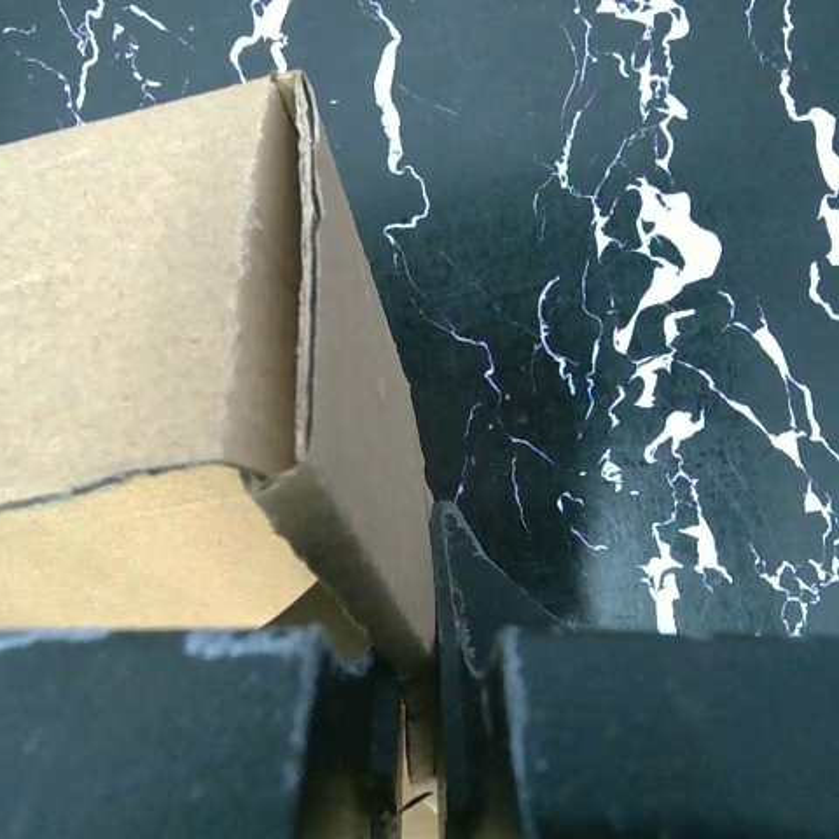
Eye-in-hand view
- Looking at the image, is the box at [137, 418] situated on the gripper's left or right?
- Left
